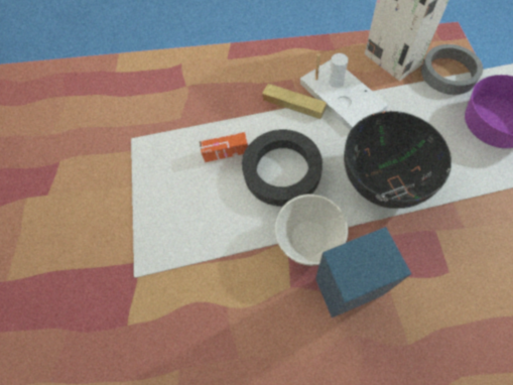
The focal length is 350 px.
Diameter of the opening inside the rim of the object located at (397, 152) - 131 mm
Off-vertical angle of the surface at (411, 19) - 0 deg
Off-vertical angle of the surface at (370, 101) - 90 deg
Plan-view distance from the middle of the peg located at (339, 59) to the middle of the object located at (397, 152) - 183 mm
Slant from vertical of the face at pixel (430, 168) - 27 deg
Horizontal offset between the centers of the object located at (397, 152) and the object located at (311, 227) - 143 mm
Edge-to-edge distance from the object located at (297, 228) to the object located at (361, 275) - 6 mm
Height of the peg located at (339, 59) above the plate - 51 mm
